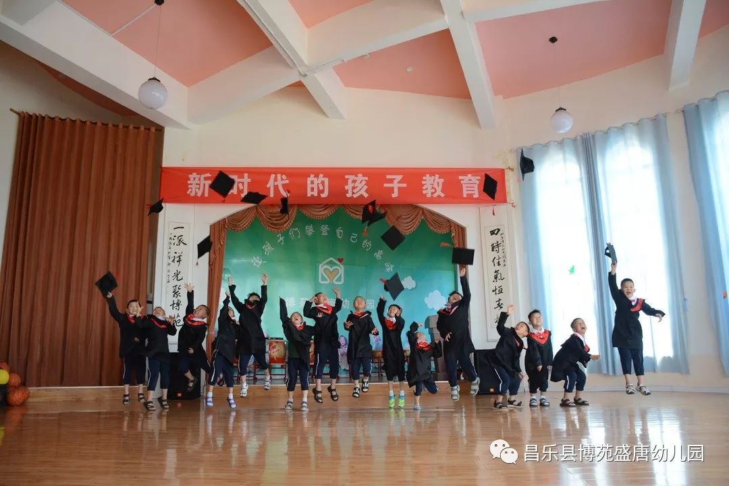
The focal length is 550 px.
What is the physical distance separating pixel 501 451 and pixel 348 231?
23.1ft

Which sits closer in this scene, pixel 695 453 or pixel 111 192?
pixel 695 453

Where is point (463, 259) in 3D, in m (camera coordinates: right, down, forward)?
(1.07, 0.18, 5.98)

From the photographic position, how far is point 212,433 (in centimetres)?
399

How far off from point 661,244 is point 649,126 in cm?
155

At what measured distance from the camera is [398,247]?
988 cm

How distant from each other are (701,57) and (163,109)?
6.99 meters

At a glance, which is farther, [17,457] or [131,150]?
[131,150]

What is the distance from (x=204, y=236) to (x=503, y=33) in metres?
4.82

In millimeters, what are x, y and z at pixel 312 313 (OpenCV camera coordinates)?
(-577, 778, 6078)

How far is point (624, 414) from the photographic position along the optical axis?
14.8 feet

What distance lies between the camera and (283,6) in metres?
6.20

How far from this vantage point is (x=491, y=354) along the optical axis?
5668mm

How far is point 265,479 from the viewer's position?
2.49 m

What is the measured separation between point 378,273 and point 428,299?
1008mm

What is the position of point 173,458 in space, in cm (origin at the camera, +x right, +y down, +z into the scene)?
(-105, 118, 302)

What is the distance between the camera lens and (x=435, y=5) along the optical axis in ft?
20.2

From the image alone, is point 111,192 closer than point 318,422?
No

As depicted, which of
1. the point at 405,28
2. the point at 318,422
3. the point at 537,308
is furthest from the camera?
the point at 537,308

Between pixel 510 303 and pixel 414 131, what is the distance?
9.41ft

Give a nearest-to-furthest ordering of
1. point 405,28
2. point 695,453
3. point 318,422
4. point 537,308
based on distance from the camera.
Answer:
point 695,453 < point 318,422 < point 405,28 < point 537,308

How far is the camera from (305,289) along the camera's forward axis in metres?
9.60

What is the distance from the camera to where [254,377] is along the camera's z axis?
8.47 meters
